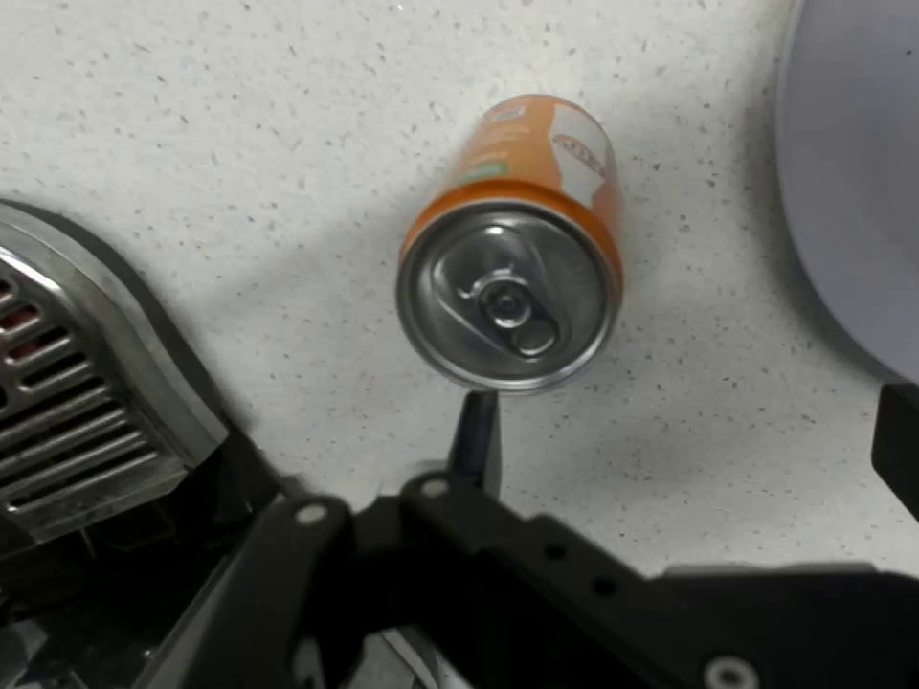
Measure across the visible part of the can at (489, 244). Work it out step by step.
True size ≈ 5.0 cm
Edges: (403, 244), (616, 244)
Apparent size = 616 - 403 = 213 px
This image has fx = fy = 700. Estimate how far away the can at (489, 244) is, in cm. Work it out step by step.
Depth = focal length · true size / apparent size = 700 · 5.0 / 213 = 16.4 cm
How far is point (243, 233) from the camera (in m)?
0.275
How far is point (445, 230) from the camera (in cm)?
16.0
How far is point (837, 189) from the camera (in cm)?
24.7
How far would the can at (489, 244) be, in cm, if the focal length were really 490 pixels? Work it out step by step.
Depth = focal length · true size / apparent size = 490 · 5.0 / 213 = 11.5 cm
